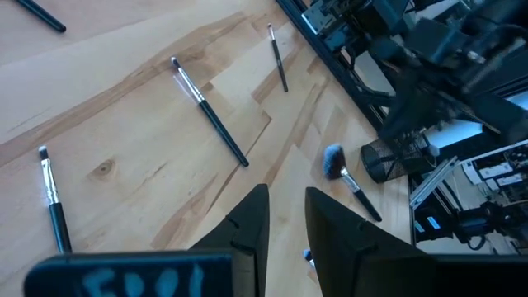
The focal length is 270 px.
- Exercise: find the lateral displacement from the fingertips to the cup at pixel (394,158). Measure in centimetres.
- 22.2 centimetres to the right
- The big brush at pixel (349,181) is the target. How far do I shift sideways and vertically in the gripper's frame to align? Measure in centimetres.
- 12.0 centimetres to the right / 13.3 centimetres down
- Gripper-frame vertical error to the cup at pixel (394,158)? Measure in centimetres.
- 12.3 centimetres down
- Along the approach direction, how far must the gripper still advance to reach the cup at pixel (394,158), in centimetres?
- around 35.4 centimetres
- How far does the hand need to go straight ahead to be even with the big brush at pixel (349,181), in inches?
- around 11.2 inches
